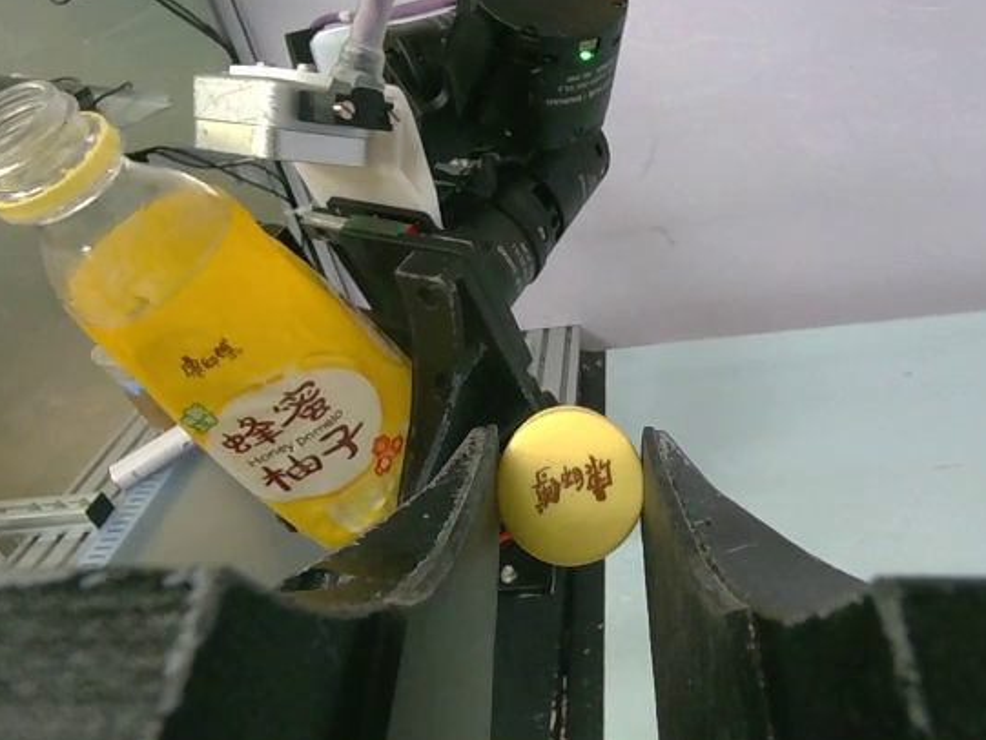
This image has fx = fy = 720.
Query: For my lab report, what is the width of the white label?
Result: Maybe 51 millimetres.
Query: Now determine: the white label or the yellow cap at [569, 467], which is farther from the camera?
Result: The white label lies farther out.
